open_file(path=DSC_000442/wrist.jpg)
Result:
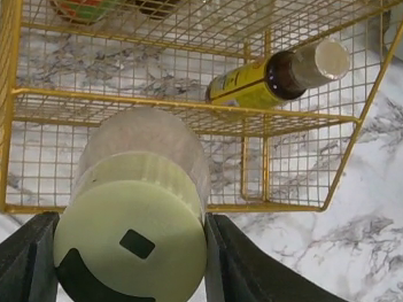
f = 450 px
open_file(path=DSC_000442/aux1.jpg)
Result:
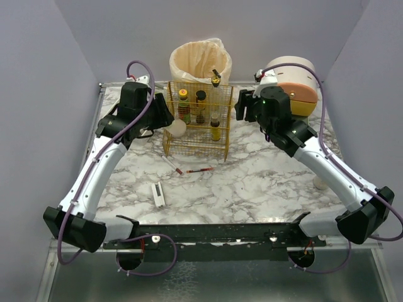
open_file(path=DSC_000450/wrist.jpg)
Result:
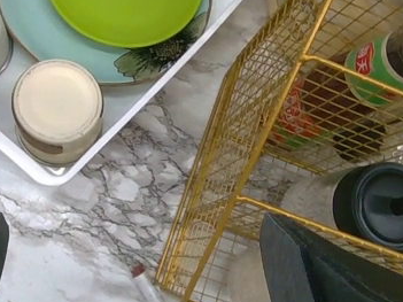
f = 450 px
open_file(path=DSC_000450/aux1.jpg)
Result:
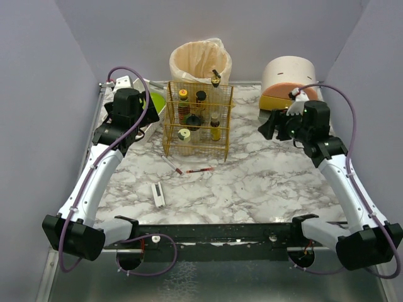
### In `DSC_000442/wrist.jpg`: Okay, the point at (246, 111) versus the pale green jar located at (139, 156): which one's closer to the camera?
The pale green jar located at (139, 156).

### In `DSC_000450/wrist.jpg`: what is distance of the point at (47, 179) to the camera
314 mm.

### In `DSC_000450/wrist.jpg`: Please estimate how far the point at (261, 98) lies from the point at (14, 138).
224 mm.

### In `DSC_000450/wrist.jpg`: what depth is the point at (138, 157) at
420 mm.

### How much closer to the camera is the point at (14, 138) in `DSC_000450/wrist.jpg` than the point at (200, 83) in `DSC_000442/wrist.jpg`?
80 mm.

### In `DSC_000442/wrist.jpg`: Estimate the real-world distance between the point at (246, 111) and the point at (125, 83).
163 mm.

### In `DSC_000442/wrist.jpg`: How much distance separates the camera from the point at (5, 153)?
247 mm.

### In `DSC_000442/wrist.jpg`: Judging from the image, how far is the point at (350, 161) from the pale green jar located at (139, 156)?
467 mm.

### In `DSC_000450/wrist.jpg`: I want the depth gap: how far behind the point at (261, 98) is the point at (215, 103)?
144 mm.

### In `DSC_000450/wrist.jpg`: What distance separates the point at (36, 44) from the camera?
392 mm.

